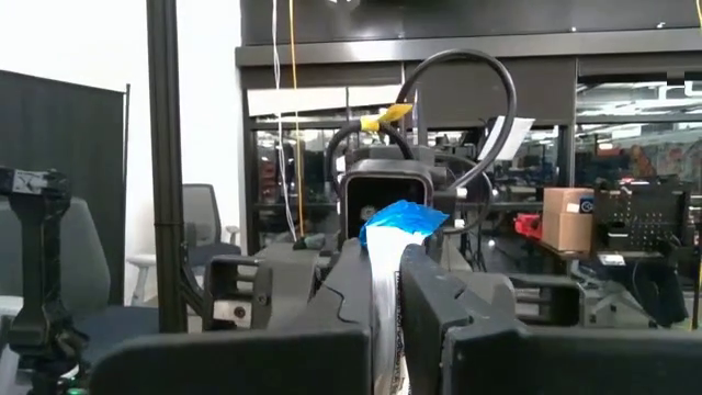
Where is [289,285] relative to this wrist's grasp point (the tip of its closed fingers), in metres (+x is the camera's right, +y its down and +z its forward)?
(-0.041, 0.020, 0.047)

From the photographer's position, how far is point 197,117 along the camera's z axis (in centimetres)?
327.9

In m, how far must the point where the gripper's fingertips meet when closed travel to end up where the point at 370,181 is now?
0.082

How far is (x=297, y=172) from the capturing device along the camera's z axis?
11.463 ft

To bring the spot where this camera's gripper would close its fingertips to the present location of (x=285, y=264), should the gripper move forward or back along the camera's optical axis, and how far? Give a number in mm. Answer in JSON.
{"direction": "forward", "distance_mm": 57}

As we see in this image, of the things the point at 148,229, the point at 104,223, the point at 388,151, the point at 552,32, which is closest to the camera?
the point at 388,151

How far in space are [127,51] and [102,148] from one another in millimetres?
723

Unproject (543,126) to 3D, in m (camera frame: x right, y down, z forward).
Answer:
(1.883, -0.725, 3.592)

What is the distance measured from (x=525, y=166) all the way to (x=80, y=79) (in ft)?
12.251

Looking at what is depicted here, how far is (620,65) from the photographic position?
10.951 ft

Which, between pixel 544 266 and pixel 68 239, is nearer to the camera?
pixel 68 239

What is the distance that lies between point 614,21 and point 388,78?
2143 millimetres

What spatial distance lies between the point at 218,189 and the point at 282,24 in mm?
1740

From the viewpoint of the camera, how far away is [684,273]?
220.1 cm

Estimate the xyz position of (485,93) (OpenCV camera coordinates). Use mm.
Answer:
(1360, -1114, 3786)

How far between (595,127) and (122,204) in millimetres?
4161

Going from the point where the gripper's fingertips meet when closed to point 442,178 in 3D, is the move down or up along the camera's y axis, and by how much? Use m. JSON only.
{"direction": "up", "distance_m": 0.029}

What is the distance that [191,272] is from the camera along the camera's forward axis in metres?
0.598

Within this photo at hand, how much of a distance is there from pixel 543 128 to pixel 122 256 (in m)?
3.794

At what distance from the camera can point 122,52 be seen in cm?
229.4

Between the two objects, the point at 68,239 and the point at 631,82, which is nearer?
the point at 68,239

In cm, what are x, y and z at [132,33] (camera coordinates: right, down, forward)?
(-151.6, -110.5, 236.2)

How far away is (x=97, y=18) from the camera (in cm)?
216.9

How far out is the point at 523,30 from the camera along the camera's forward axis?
11.010 ft

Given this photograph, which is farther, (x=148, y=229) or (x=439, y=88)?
(x=439, y=88)

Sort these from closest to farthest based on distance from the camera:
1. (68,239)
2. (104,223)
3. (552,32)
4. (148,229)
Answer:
(68,239), (104,223), (148,229), (552,32)

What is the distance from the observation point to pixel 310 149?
3.548 meters
